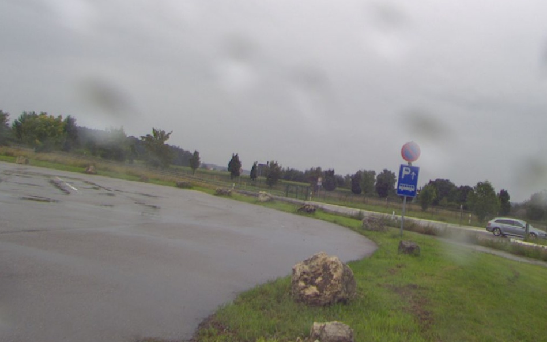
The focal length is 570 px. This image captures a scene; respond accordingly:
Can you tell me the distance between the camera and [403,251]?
1232 cm

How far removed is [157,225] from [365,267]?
200 inches

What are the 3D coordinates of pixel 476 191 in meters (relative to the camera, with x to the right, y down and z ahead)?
(22.14, 2.15, 59.88)

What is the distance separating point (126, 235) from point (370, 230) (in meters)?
9.04

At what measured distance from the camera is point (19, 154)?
51723mm

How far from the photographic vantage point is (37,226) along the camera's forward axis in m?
10.1

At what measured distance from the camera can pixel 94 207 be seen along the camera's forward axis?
14626 millimetres

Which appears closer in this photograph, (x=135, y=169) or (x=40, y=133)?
(x=135, y=169)

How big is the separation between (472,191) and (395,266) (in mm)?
54471

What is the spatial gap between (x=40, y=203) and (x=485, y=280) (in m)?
10.4

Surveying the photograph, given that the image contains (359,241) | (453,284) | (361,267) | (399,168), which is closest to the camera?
(453,284)

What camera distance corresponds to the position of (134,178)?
44130 millimetres

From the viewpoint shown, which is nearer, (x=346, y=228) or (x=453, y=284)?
(x=453, y=284)

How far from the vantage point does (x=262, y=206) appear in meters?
26.2

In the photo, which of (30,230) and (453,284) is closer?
(453,284)

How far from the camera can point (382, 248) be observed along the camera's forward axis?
12.8 meters

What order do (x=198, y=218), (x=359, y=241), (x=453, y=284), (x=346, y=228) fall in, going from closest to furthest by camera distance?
(x=453, y=284), (x=359, y=241), (x=198, y=218), (x=346, y=228)

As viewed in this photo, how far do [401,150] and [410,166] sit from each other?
0.54 metres

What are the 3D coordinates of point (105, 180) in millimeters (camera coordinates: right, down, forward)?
(-10629, 571, 37779)

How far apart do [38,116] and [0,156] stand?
34.4 meters

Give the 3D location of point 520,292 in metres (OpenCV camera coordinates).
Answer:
(4.04, 1.90, 8.93)

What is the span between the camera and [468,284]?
28.0 feet

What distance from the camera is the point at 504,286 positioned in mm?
8955
